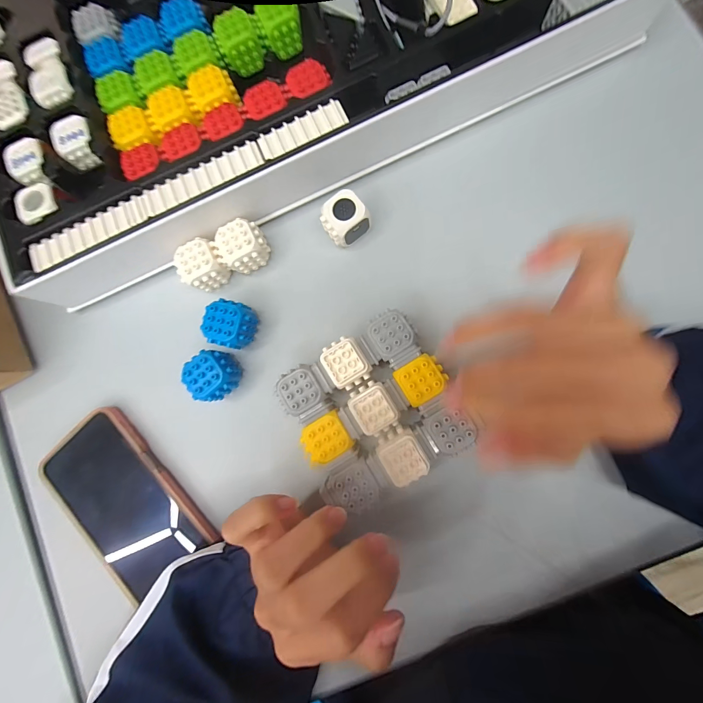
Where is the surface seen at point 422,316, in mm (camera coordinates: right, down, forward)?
(58, -29, 263)

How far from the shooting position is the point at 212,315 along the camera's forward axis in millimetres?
251

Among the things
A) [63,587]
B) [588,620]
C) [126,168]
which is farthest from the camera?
[63,587]

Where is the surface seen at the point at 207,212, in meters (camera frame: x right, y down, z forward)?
(-0.117, -0.114, 0.262)

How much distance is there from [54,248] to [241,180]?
0.15 meters

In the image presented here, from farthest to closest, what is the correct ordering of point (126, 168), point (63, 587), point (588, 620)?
1. point (63, 587)
2. point (126, 168)
3. point (588, 620)

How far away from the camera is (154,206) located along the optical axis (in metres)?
0.24

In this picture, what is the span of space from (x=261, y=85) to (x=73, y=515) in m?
0.38

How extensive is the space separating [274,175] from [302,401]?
18.8 centimetres

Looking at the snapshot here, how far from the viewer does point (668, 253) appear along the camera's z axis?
13.30 inches

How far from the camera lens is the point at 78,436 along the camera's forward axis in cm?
27.8

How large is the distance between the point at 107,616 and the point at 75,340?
0.852 ft

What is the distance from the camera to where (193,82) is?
259mm

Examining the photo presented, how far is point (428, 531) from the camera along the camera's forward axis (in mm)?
258

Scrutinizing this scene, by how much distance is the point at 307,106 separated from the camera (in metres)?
0.24

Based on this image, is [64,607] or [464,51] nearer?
[464,51]

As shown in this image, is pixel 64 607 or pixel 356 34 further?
pixel 64 607

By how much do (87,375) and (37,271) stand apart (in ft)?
0.32

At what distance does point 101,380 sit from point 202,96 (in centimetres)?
26.2

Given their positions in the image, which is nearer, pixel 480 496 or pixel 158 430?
pixel 480 496

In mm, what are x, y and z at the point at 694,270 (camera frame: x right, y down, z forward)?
(354, -84, 327)

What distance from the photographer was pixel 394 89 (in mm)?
251

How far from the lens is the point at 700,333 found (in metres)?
0.19
